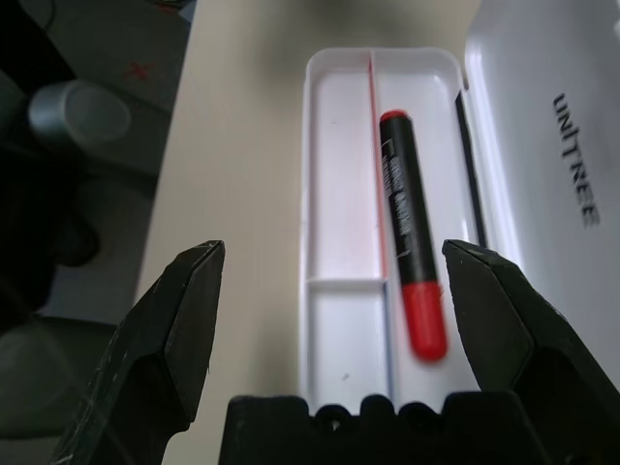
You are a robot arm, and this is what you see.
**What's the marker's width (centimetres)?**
1.5 cm

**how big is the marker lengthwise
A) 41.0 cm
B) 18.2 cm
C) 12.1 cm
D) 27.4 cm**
C) 12.1 cm

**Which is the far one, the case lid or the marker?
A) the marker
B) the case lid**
A) the marker

